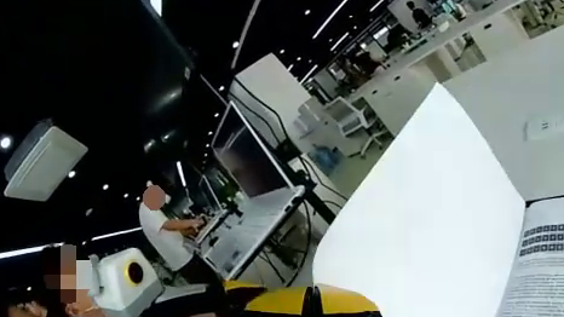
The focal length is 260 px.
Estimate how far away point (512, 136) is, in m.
0.339
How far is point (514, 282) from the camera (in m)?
0.165
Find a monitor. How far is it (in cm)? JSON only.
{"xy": [242, 153], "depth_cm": 62.3}
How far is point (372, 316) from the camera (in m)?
0.079
